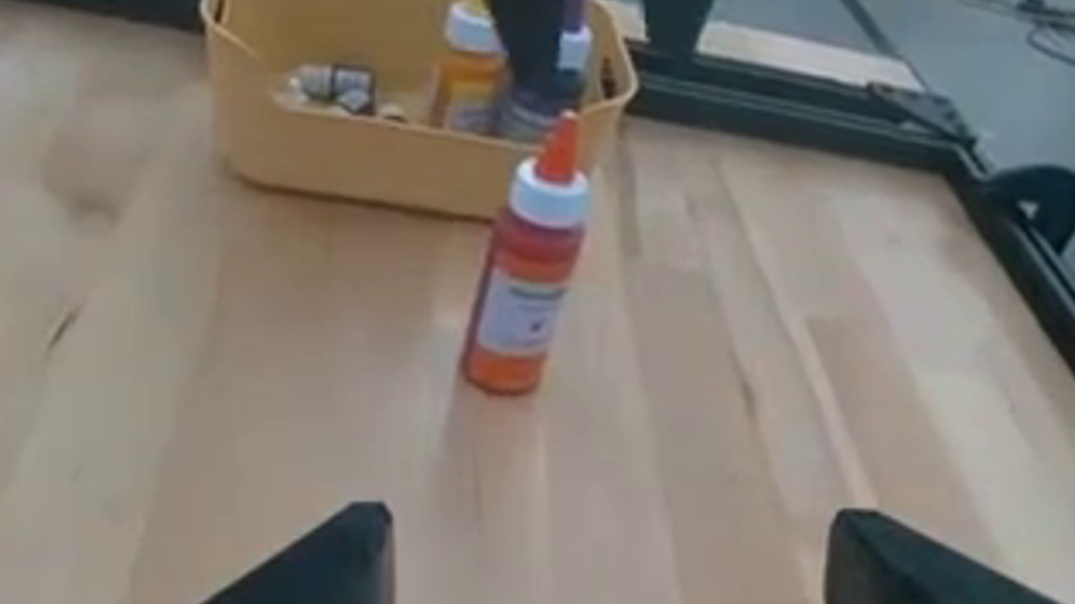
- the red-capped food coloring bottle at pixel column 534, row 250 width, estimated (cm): 3.2
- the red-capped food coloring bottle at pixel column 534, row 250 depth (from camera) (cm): 41.0
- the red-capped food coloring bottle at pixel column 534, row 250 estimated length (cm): 11.7
